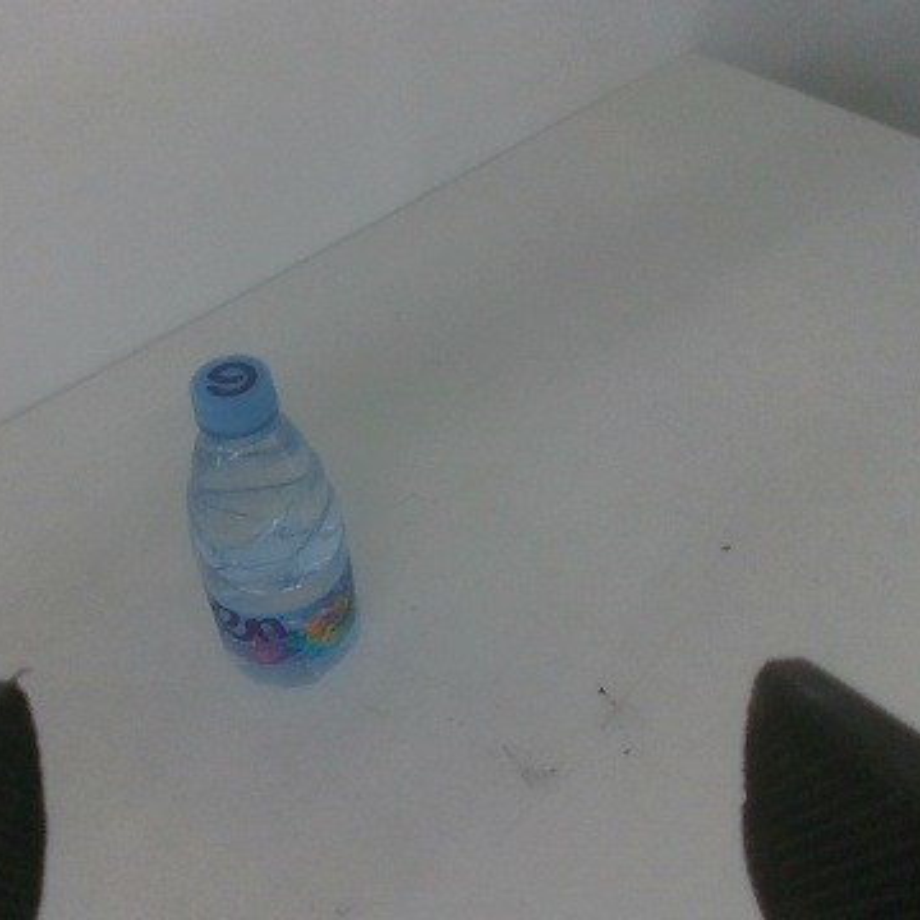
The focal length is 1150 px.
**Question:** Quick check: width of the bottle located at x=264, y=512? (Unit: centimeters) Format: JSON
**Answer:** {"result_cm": 6.0}

